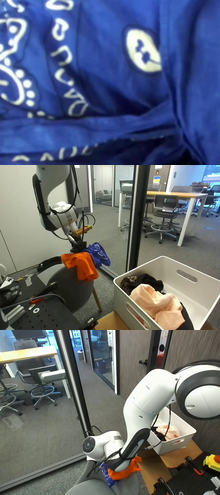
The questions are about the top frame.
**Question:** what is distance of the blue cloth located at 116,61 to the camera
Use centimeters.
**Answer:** 10.8 centimeters or so.

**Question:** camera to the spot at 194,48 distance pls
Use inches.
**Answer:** 3.9 inches or so.

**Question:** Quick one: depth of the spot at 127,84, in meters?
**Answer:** 0.107 meters, roughly.

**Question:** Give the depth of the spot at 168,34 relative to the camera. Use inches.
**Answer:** Maybe 3.9 inches.

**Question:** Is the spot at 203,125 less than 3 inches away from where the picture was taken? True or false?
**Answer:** False

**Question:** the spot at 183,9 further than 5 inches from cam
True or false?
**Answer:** False

